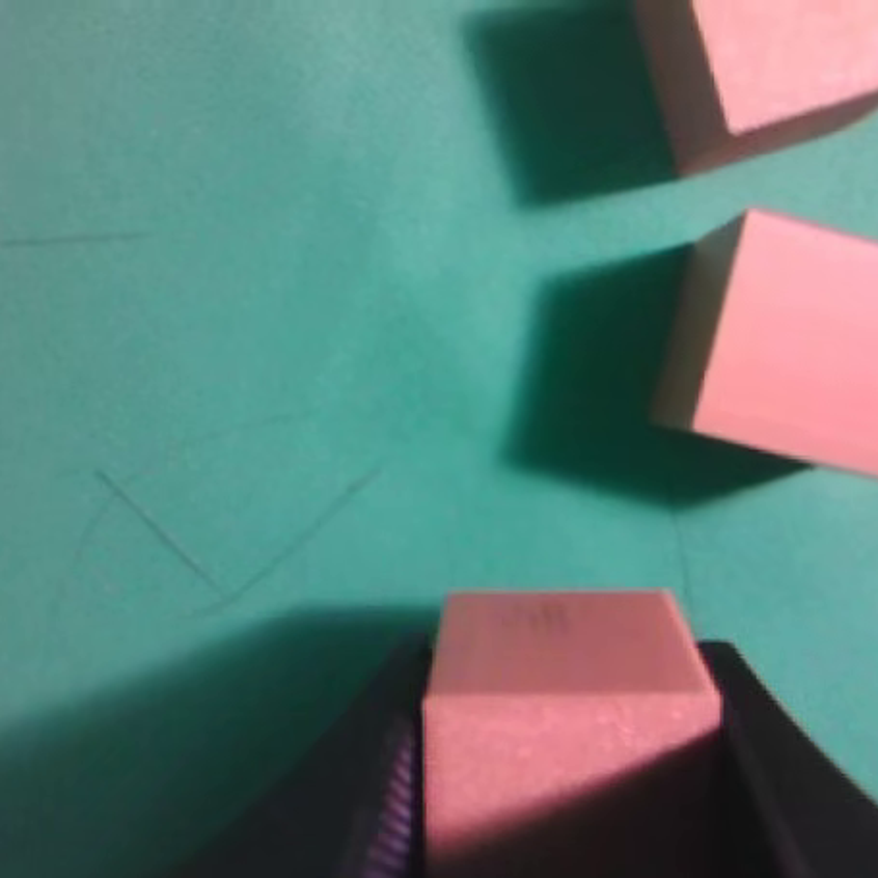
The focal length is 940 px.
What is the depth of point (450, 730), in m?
0.10
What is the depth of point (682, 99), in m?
0.14
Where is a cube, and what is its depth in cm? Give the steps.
Position in the image: (574, 705)
Edges: (425, 758), (713, 758)
Span in pixels = 713 - 425 = 288 px
Actual span: about 2.9 cm
Distance = focal length * actual span / span in pixels = 940 * 2.9 / 288 = 9.5 cm
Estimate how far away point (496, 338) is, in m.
0.15
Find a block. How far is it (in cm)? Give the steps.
Position in the image: (805, 348)
Edges: (777, 454), (836, 232)
Span in pixels = sqrt((836 - 777)^2 + (454 - 232)^2) = 230 px
Actual span: about 3.0 cm
Distance = focal length * actual span / span in pixels = 940 * 3.0 / 230 = 12.3 cm
